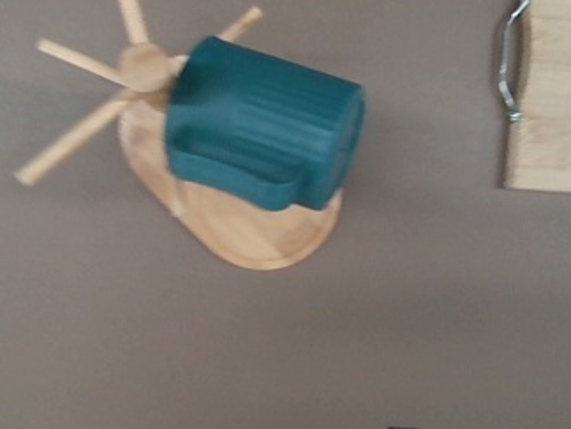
**Need to know if the rack at (x=254, y=232) is further from the camera than the cup at (x=265, y=126). Reply YES or NO.**
YES

**Need to know if the surface at (x=34, y=343) is further from the camera than the surface at (x=247, y=115). Reply YES or NO.**
YES

**Need to know if the surface at (x=110, y=382) is further from the camera than the surface at (x=222, y=115). Reply YES or NO.**
YES

